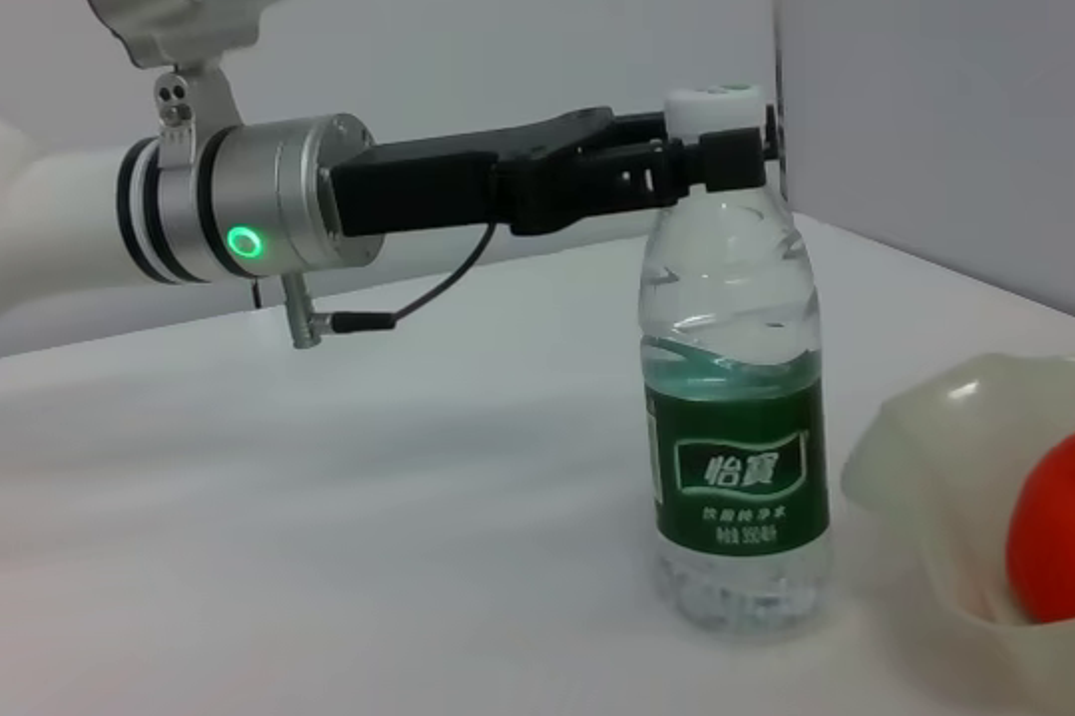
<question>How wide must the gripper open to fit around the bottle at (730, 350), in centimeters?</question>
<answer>5.6 cm.</answer>
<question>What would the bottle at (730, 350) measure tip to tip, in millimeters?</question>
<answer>151 mm.</answer>
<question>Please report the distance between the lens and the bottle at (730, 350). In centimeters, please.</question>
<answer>38.4 cm.</answer>
